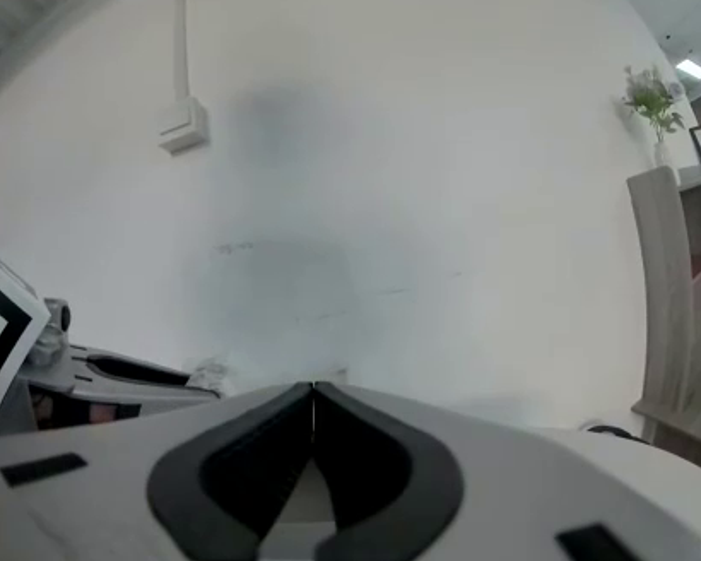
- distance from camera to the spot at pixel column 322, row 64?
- 0.404m
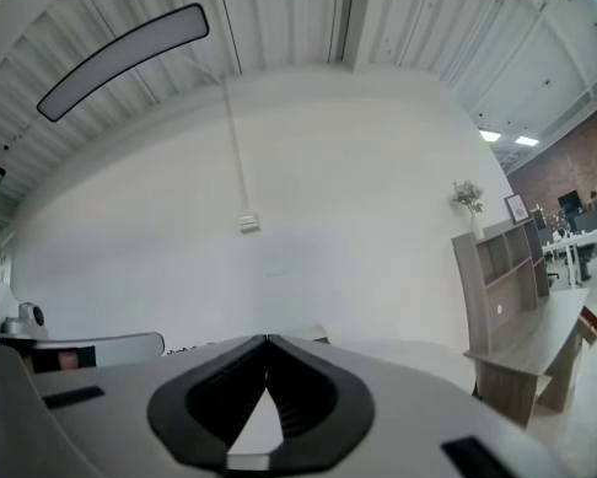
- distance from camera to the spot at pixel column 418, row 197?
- 0.917m
